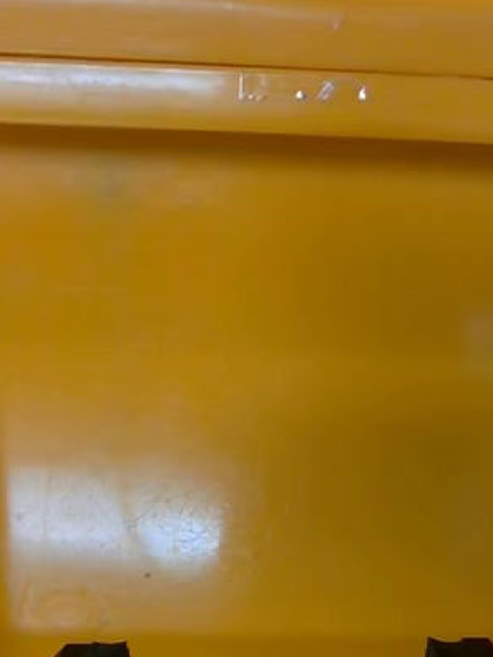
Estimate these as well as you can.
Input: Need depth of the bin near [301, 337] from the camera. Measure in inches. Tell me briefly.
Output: The depth is 9.8 in.
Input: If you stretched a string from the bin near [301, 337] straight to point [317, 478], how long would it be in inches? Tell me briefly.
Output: About 2.5 in.
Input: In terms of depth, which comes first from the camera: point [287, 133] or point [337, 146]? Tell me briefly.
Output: It looks like point [287, 133] is nearer.
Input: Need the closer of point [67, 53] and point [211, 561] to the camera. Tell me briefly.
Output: Point [67, 53] is closest.
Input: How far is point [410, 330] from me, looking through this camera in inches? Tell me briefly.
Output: It's about 9.7 in away.
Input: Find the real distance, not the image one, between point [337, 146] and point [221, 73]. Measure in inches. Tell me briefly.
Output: 3.0 in or so.
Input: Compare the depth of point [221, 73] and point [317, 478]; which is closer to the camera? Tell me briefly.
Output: Point [221, 73].
